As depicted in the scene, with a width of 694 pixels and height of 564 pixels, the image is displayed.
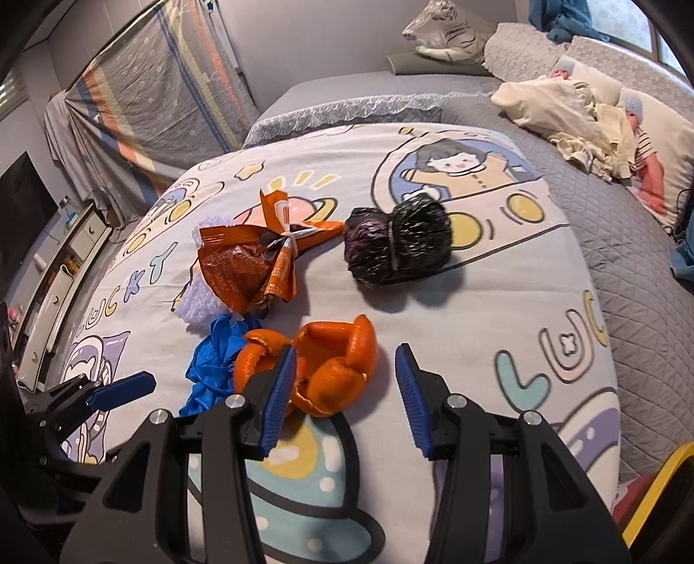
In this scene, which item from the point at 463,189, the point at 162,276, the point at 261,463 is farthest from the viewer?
the point at 162,276

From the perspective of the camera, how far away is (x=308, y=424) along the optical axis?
0.15m

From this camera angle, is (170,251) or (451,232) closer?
(451,232)

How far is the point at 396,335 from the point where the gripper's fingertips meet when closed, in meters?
0.06

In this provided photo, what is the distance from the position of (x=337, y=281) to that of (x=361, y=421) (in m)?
0.11

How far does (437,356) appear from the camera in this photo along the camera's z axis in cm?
16.3

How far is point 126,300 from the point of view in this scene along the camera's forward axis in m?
0.28

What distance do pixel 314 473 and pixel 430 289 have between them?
0.15 metres

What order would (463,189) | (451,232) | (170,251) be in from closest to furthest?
(451,232) → (463,189) → (170,251)

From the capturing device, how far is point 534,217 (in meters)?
0.22

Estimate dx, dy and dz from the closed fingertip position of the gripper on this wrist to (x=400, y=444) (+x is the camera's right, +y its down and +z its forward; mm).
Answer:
(31, 59, 5)

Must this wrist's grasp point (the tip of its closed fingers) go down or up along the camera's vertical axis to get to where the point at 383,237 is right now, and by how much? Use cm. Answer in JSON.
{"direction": "up", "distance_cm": 6.7}

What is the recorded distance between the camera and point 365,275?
0.617 feet

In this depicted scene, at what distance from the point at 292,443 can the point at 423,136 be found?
40.9 cm

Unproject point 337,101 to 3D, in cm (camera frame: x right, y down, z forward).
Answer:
(-4.2, -83.9, 103.7)

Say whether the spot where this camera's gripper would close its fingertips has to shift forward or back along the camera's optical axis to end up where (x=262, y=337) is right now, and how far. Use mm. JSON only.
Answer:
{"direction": "forward", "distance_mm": 30}

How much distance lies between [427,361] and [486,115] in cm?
93.8

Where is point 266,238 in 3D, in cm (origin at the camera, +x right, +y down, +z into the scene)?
(-6.5, -3.5, 20.8)

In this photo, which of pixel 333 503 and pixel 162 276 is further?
pixel 162 276

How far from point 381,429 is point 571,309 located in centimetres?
17.0

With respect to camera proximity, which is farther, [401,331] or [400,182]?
[400,182]

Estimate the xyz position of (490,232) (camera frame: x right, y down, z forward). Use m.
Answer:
(0.130, -0.045, 0.213)

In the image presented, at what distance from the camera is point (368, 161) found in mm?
333

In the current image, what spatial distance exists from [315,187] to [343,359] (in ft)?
0.79

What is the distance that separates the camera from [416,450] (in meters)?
0.13

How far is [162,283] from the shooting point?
27.4 cm

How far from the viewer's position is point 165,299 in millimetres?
257
